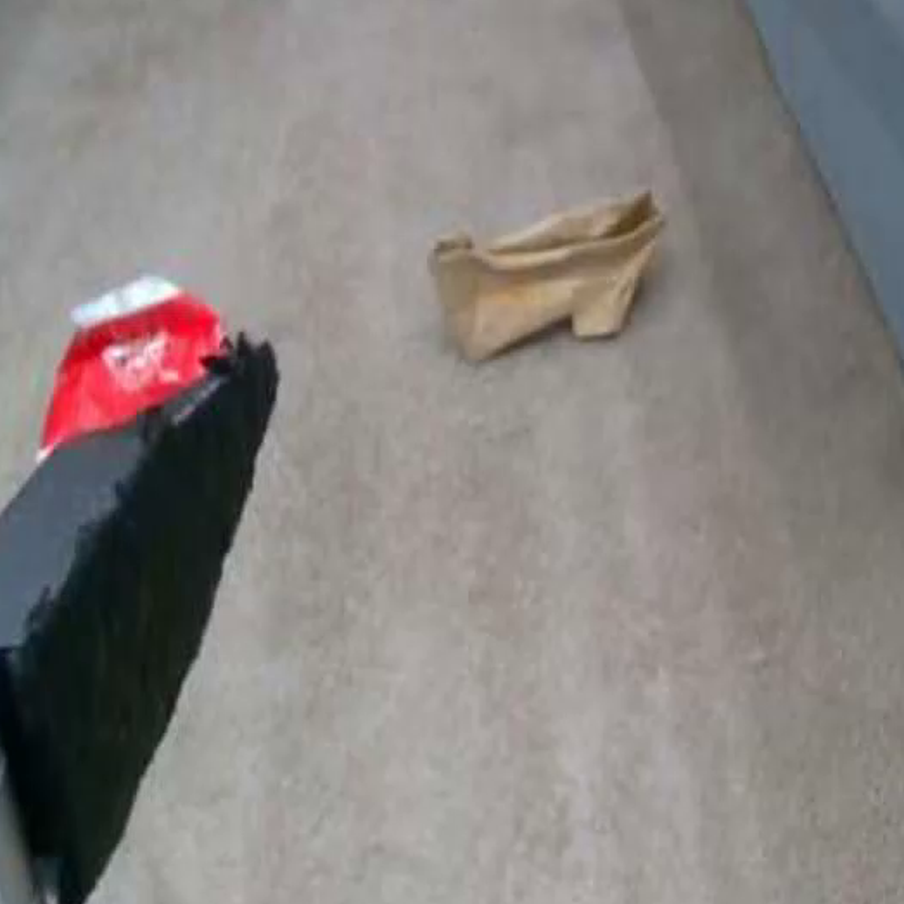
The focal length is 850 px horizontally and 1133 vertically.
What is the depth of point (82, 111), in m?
1.021
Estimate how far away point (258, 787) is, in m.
0.508
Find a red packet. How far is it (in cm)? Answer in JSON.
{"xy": [123, 355], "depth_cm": 68.7}
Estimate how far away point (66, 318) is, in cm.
79.5
